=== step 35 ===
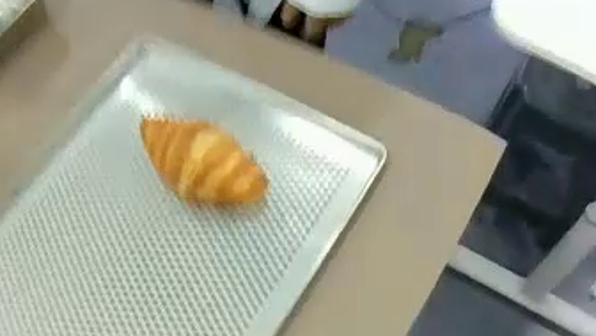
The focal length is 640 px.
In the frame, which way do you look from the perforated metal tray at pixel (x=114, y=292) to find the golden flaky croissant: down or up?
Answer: up
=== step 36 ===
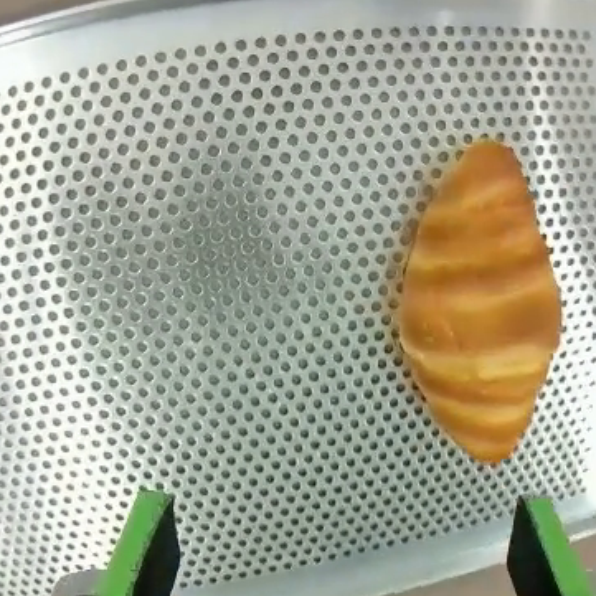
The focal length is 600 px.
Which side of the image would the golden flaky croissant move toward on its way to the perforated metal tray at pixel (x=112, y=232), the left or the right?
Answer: left
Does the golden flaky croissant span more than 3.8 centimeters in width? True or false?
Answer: true
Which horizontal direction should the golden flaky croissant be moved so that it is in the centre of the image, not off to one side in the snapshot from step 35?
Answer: right
